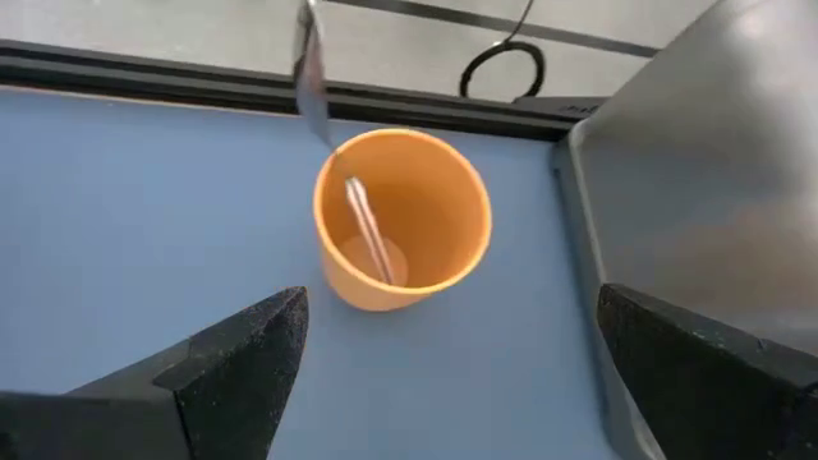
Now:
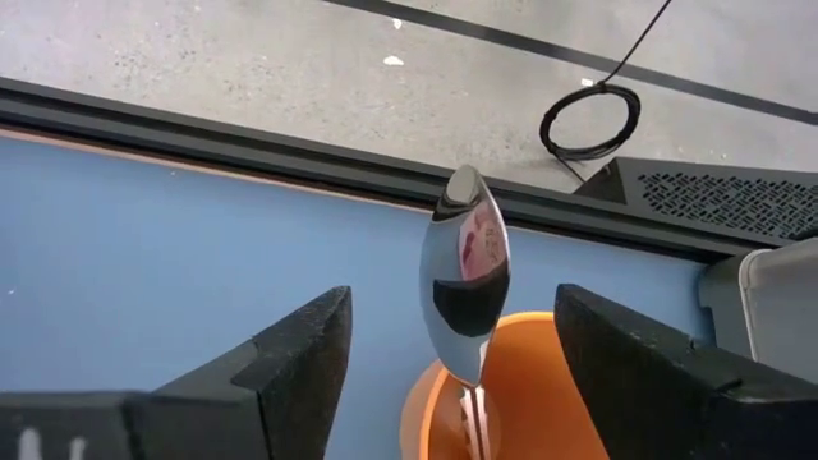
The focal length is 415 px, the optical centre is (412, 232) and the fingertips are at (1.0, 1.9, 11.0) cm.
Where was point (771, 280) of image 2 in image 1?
[589, 137]
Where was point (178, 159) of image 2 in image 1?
[112, 92]
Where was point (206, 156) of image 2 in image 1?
[137, 86]
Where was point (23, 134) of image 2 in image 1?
out of view
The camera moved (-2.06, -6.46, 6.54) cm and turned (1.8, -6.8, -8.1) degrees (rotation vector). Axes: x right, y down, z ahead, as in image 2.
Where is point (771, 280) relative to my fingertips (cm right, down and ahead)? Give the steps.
Match in image 1: (589, 137)
Lens distortion: small
Corrected for the turn = (589, 137) rotated by (-1.8, 6.8, 8.1) degrees = (661, 176)
Parallax in x = 661 − 771 = -110 px
Pixels from centre = 661 − 412 = 249 px
Depth = (focal length × move right − pixels from centre × move ahead) ÷ parallax = (415 × (-2.06) − 249 × 6.54) ÷ (-110) = (-854.9 − 1628.46) ÷ (-110) = -2483.36 ÷ (-110) = 22.6 cm
Right of the camera ≈ 19.9 cm
Down from the camera ≈ 2.6 cm
From the fingertips = (right, down, depth) − fingertips = (19.9, 2.6, 22.6) − (1.0, 1.9, 11.0) = (18.9, 0.7, 11.6) cm
Would closing now pinch that exact spot? no
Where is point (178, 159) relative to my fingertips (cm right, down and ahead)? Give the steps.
Match in image 1: (112, 92)
Lens distortion: small
Corrected for the turn = (112, 92) rotated by (-1.8, 6.8, 8.1) degrees = (203, 81)
Parallax in y = 81 − 159 = -78 px
Pixels from centre = 81 − 232 = -151 px
Depth = (focal length × move down − pixels from centre × move ahead) ÷ parallax = (415 × (-6.46) − (-151) × 6.54) ÷ (-78) = (-2680.9 − (-987.54)) ÷ (-78) = -1693.36 ÷ (-78) = 21.7 cm
Right of the camera ≈ -12.4 cm
Down from the camera ≈ -3.9 cm
From the fingertips = (right, down, depth) − fingertips = (-12.4, -3.9, 21.7) − (1.0, 1.9, 11.0) = (-13.4, -5.8, 10.7) cm
Would closing now pinch that exact spot? no
